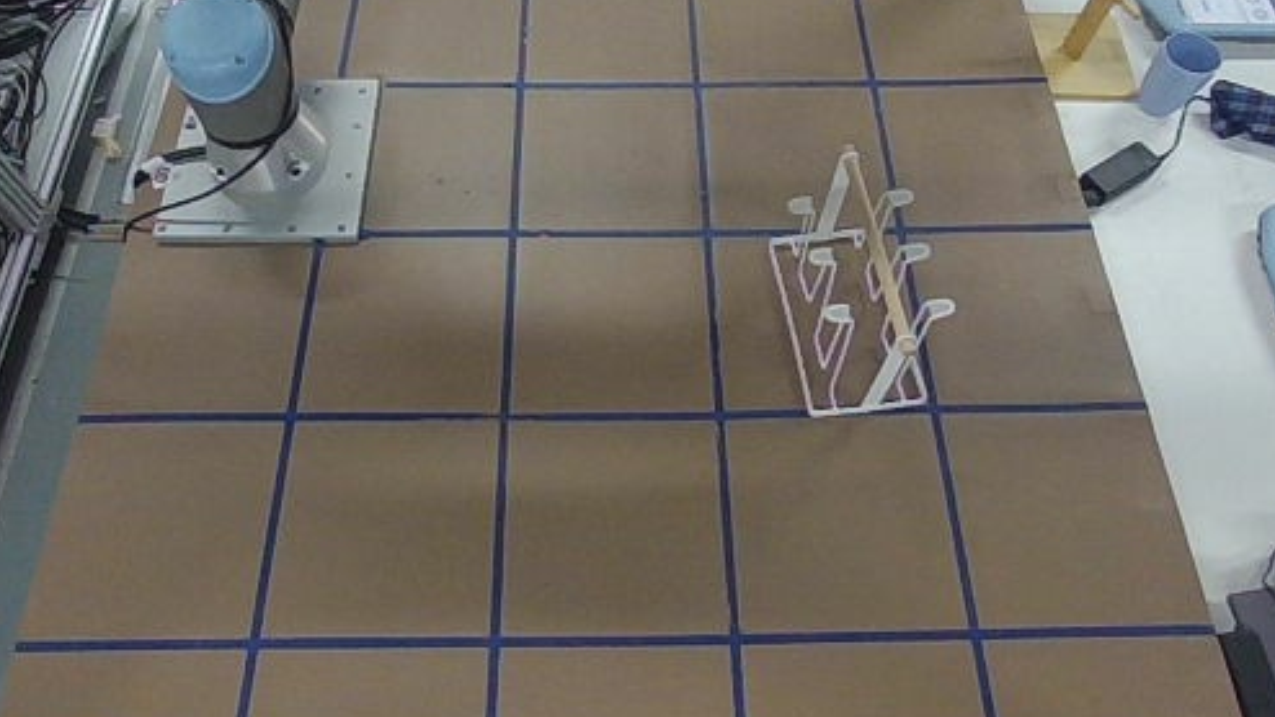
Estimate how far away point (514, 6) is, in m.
1.369
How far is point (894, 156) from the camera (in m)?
1.231
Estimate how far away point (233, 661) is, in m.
0.935
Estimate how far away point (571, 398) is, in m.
1.070
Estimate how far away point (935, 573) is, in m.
0.975
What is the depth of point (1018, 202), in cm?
119.3
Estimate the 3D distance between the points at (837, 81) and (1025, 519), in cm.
61.4
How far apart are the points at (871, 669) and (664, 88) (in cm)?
75.9
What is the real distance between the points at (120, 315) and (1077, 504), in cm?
109.6
